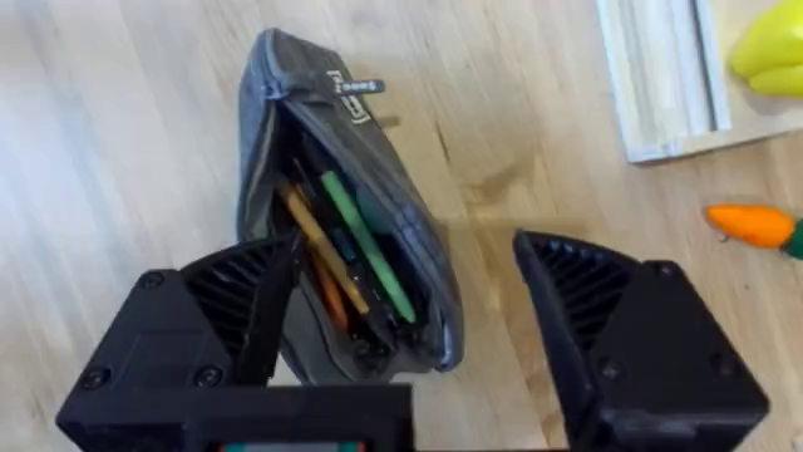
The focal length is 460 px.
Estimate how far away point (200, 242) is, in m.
0.327
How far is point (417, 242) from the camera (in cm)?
24.8
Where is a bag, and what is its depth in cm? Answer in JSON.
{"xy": [314, 188], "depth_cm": 29.0}
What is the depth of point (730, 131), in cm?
27.6
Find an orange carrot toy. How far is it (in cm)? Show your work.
Pixel: (753, 226)
Opposite edges: (750, 245), (761, 206)
Apparent size = √((761 - 750)² + (245 - 206)²) = 41 px
Actual size ≈ 2.8 cm
Depth = focal length · actual size / apparent size = 460 · 2.8 / 41 = 31.4 cm
